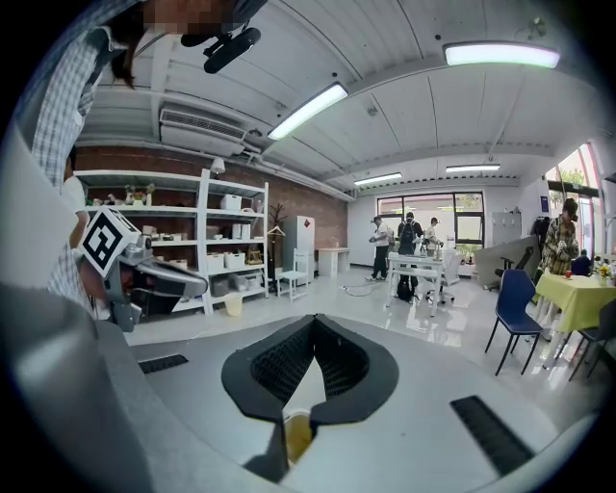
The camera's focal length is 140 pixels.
<question>Could you work out the distance between the surface at 442,212 and the surface at 348,143, in cm? No need to be exact.</question>
<answer>Around 350 centimetres</answer>
<question>Could you work out the distance between the surface at 333,284 and the surface at 208,307, in cm? No need to be exact.</question>
<answer>Around 247 centimetres</answer>
<question>Could you work out the distance between the surface at 349,126 and the surface at 304,223, in cm? No need to be exact.</question>
<answer>Around 199 centimetres</answer>
<question>Farther one, the surface at 208,307 or the surface at 349,126?</question>
<answer>The surface at 349,126</answer>
<question>Find the distance between the surface at 442,212 and the camera. (Unit: cm) No need to be exact.</question>
<answer>Around 353 centimetres</answer>
<question>Compute the depth of the surface at 327,134 in camera coordinates. (Unit: cm) No need to be exact.</question>
<answer>Around 215 centimetres</answer>
<question>how far away is the surface at 333,284 from the camera in this shot
(Unit: cm) No need to be exact.</question>
<answer>Around 326 centimetres</answer>
